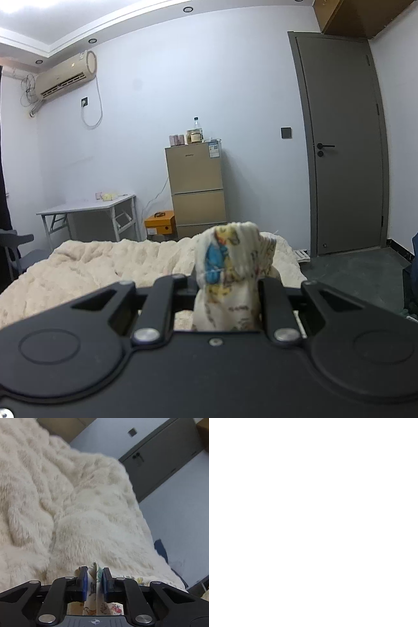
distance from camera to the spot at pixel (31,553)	207 millimetres.
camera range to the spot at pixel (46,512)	325 millimetres.
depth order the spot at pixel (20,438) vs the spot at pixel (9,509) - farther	The spot at pixel (20,438).
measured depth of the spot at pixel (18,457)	337 millimetres.
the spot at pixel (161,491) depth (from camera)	2440 millimetres.
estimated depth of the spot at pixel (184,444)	2091 millimetres.
